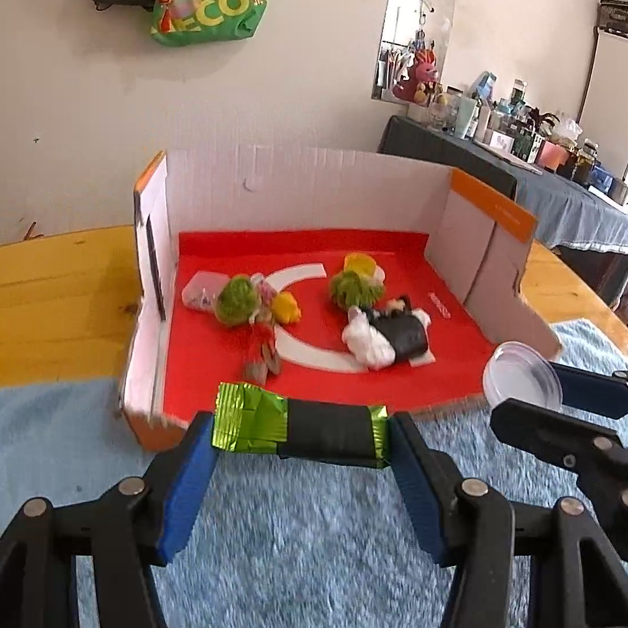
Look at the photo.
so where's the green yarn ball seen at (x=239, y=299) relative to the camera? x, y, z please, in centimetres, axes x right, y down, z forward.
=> (-4.5, -2.0, 24.4)
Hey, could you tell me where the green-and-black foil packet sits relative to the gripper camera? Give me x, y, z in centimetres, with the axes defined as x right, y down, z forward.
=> (-1.6, 3.1, 11.3)
